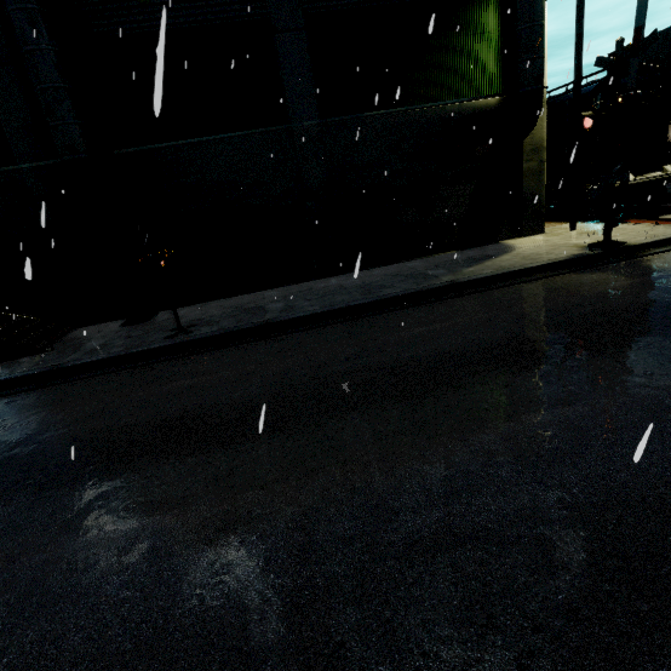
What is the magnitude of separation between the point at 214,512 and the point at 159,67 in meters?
4.21

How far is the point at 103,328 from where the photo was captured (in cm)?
1203

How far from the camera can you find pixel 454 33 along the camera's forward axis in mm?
12400

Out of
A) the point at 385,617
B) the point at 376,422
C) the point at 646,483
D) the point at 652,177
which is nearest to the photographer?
the point at 385,617

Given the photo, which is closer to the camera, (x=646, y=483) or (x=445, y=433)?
(x=646, y=483)

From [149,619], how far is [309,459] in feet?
7.01

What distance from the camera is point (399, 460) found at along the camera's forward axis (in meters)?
4.47

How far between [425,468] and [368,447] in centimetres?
77

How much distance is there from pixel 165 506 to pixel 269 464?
1.23 m

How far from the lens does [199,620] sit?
122 inches

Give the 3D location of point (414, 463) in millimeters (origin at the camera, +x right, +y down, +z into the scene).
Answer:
(892, 1444, 4392)

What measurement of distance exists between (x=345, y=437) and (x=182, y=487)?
6.79ft

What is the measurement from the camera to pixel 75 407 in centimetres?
739

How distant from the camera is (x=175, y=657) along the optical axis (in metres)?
2.87

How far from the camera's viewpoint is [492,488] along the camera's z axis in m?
3.86

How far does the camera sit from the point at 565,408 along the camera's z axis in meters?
4.88

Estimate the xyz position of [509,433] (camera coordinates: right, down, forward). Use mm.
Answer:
(2058, 1159, 4615)

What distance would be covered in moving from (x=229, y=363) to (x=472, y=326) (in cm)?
512

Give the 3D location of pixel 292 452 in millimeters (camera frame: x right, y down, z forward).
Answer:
(-550, 1492, 4953)

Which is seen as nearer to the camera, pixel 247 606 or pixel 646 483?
pixel 247 606

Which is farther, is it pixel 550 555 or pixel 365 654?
pixel 550 555

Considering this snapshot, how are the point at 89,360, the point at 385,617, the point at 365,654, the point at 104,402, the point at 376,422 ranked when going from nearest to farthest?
the point at 365,654, the point at 385,617, the point at 376,422, the point at 104,402, the point at 89,360

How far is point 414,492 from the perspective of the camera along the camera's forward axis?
3.99 meters
